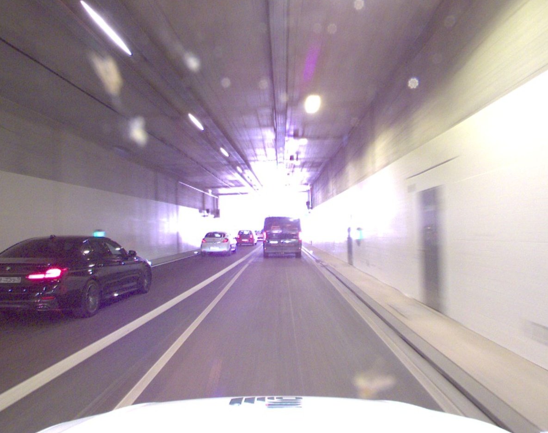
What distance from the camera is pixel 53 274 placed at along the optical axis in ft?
22.6

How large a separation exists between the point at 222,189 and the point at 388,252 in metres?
29.0

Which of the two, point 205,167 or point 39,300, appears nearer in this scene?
point 39,300

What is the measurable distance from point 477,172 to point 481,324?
2064mm

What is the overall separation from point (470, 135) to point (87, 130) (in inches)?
494

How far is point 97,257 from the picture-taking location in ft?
27.7

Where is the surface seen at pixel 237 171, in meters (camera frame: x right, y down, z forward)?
(-2.24, -2.64, 26.98)

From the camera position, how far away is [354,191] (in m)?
16.7

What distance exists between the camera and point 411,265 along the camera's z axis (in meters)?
9.60

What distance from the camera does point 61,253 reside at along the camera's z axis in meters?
7.54

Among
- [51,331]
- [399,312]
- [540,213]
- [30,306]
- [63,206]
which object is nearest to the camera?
[540,213]

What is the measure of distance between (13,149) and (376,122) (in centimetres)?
977

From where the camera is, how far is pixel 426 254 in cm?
846

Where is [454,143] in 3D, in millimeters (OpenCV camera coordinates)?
(2765, -1103, 7020)

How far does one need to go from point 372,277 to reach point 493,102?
822 cm

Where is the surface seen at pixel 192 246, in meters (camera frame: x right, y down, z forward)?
(-5.86, 2.12, 31.48)

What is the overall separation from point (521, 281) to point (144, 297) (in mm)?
8031

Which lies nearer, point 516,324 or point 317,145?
point 516,324

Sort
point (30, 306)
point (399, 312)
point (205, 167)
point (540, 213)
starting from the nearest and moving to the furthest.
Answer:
point (540, 213) → point (30, 306) → point (399, 312) → point (205, 167)

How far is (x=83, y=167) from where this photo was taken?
1540cm

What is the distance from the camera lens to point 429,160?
8193mm

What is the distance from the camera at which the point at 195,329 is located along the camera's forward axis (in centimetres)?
709

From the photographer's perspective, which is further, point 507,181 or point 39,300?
point 39,300
